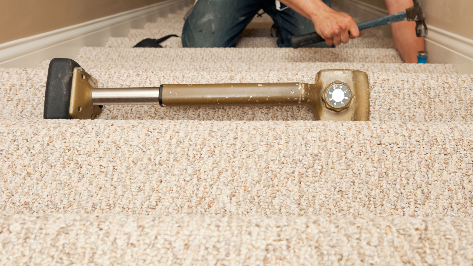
The spot at pixel (324, 195) is at a depth of 39.1cm.
In this photo, of the hammer handle located at (361, 26) and the carpet stretcher tool located at (315, 96), the one closer to the camera is the carpet stretcher tool.
Between the spot at pixel (414, 133) and the chrome metal shaft located at (125, 96), the one more in the foreground is the spot at pixel (414, 133).
Of the spot at pixel (256, 226) and the spot at pixel (432, 81), the shallower in depth is the spot at pixel (256, 226).
